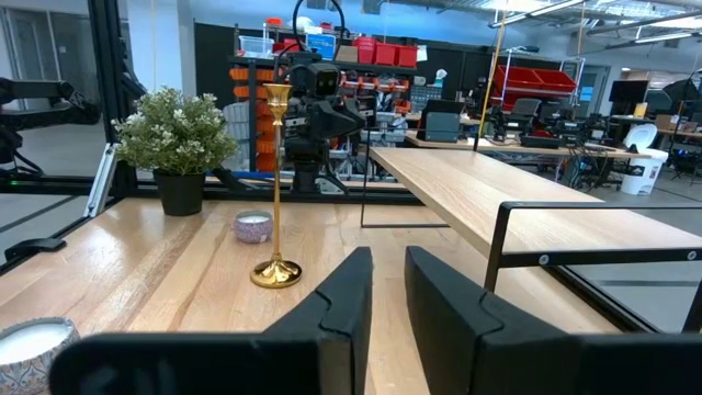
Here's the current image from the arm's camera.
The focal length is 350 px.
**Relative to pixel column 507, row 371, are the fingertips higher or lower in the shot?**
higher

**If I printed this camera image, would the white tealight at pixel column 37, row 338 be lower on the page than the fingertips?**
yes

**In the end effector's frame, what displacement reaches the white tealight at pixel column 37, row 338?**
left 268 mm / down 152 mm / forward 132 mm

